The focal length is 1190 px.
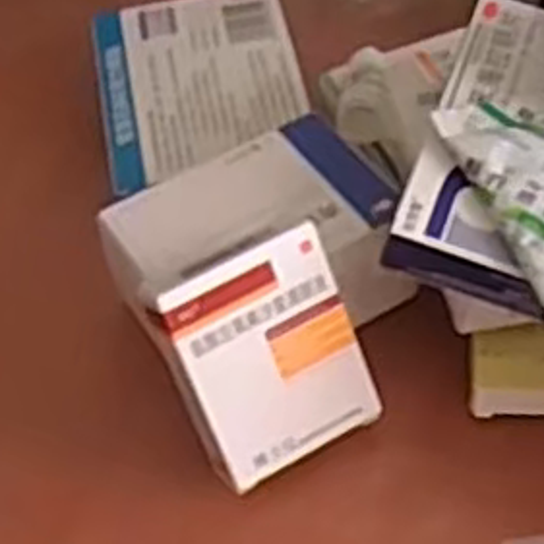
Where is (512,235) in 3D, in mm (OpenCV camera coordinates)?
(80, -12, 396)

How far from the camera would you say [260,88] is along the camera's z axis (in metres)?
0.547

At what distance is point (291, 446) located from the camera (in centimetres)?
42.2

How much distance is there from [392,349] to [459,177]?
7.9 cm

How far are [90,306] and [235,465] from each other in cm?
11.0

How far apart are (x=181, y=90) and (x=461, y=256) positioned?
0.198m

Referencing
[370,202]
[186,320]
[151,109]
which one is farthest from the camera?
[151,109]

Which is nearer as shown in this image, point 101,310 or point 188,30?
point 101,310

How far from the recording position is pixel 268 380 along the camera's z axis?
412 mm

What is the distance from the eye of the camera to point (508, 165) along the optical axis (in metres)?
0.408

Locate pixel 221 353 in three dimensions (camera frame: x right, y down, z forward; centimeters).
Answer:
(-1.7, 2.8, 40.3)

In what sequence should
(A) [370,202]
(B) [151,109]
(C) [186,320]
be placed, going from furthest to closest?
1. (B) [151,109]
2. (A) [370,202]
3. (C) [186,320]

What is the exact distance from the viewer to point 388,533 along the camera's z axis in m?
0.413

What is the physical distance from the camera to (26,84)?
59.9 centimetres

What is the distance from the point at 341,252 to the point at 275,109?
0.117m

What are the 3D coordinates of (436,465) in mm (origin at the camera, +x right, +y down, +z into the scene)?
(60, 70, 428)

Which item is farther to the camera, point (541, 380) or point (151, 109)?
point (151, 109)

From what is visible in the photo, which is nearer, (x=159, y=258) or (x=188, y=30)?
(x=159, y=258)

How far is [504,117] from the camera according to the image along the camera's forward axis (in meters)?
0.427

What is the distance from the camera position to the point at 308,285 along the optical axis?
0.410 meters

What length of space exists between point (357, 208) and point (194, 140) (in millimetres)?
107

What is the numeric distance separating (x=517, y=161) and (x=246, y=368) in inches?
4.63

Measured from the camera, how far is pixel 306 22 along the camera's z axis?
659 millimetres
